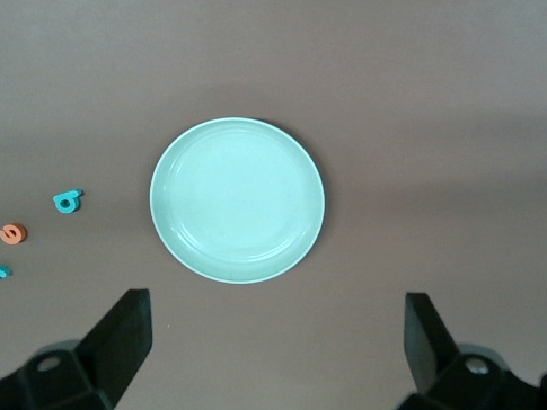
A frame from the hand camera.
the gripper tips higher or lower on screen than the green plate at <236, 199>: Lower.
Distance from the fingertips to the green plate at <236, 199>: 36.0 cm.
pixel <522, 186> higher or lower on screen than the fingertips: Higher.
